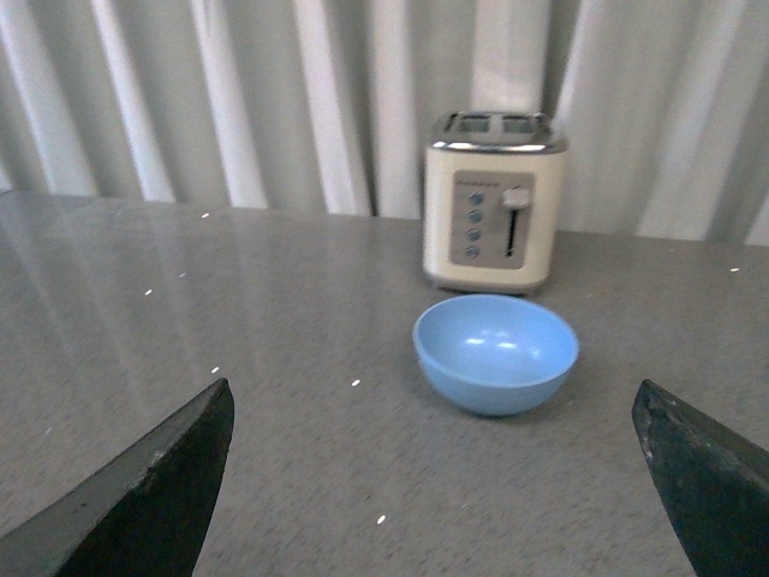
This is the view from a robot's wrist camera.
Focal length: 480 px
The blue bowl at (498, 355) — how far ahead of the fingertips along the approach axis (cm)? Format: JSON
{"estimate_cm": 29.1}
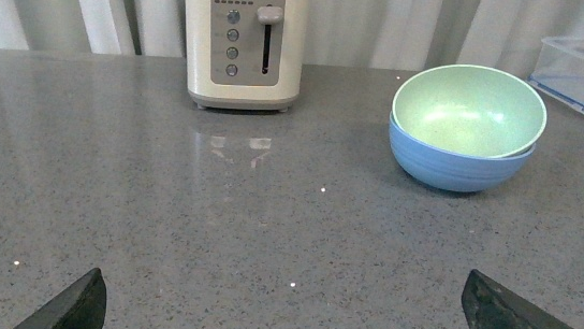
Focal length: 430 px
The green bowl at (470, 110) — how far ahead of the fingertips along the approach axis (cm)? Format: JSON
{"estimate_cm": 36.8}
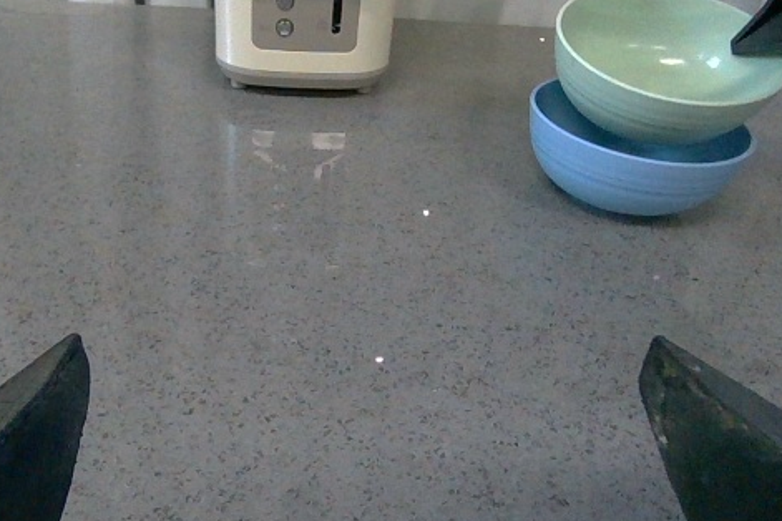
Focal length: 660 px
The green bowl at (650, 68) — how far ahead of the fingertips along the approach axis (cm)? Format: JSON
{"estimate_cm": 37.3}
